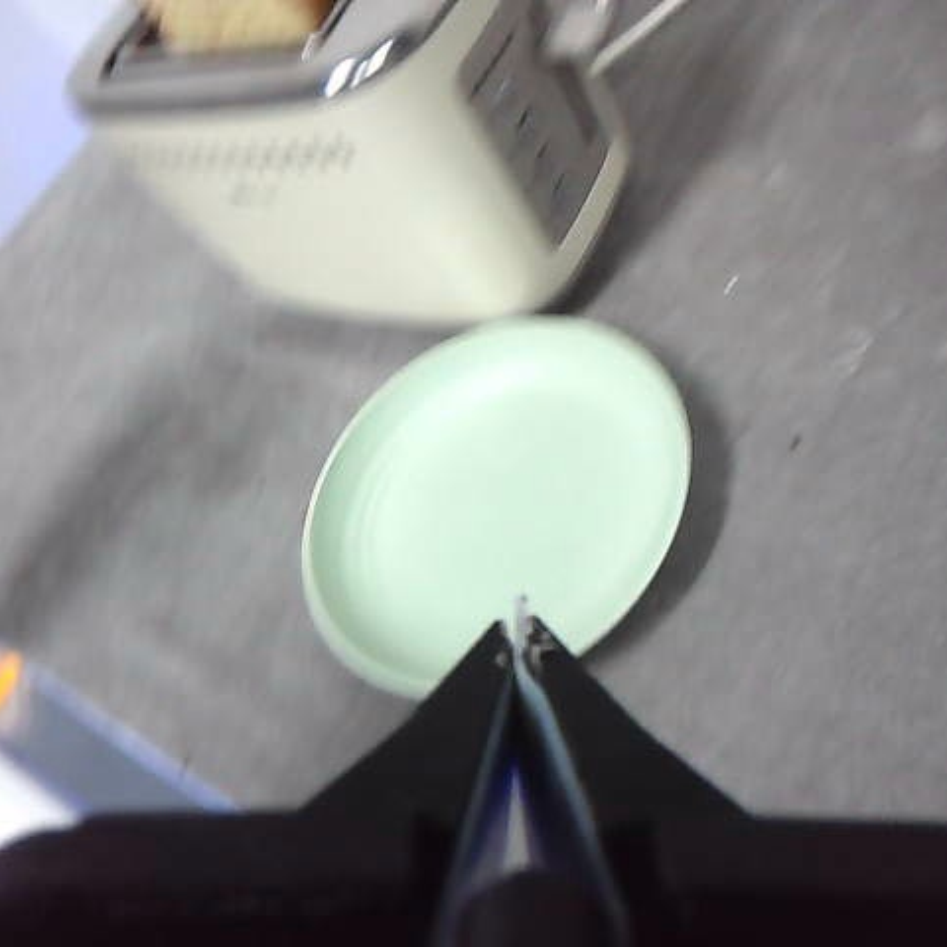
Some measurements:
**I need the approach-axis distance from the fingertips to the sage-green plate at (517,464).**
Approx. 29.8cm.

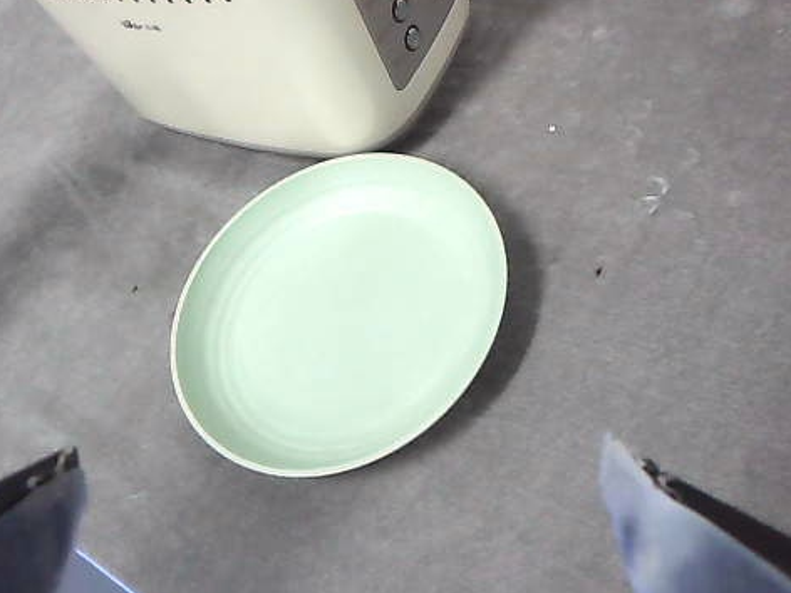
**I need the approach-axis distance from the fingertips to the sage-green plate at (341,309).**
Approx. 29.0cm.

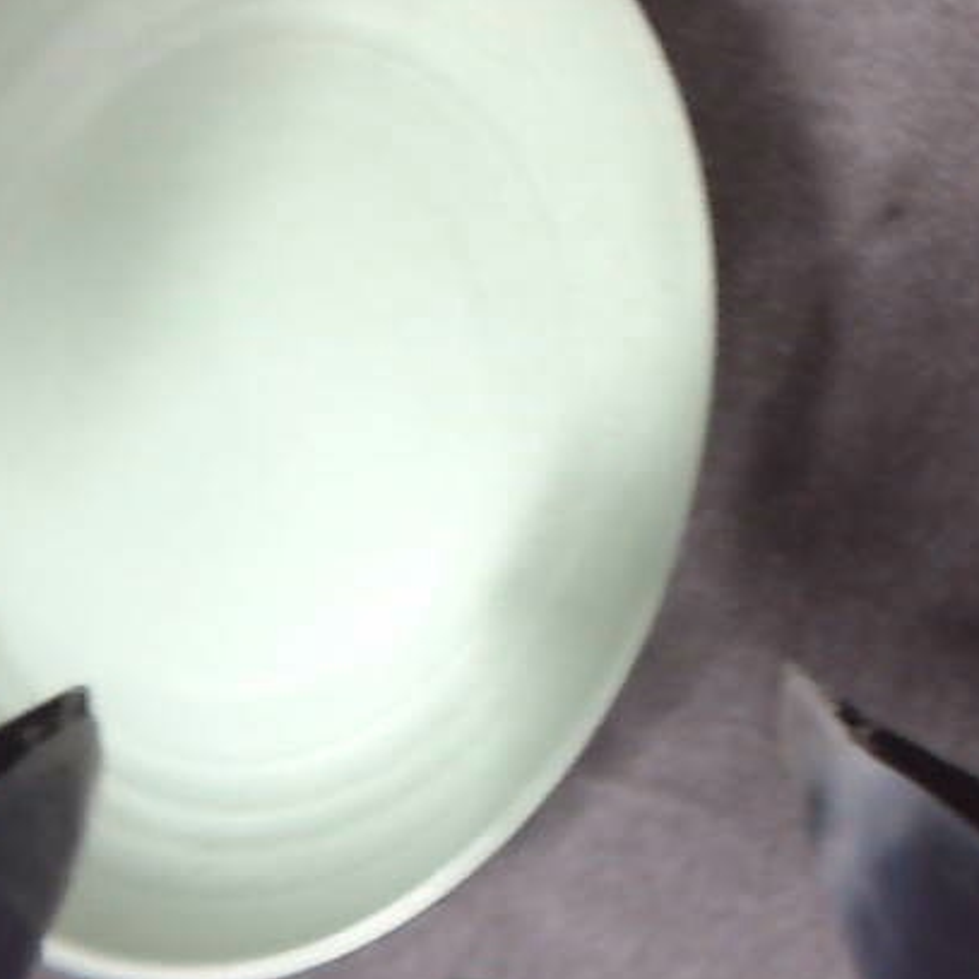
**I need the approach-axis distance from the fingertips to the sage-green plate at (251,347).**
Approx. 8.6cm.

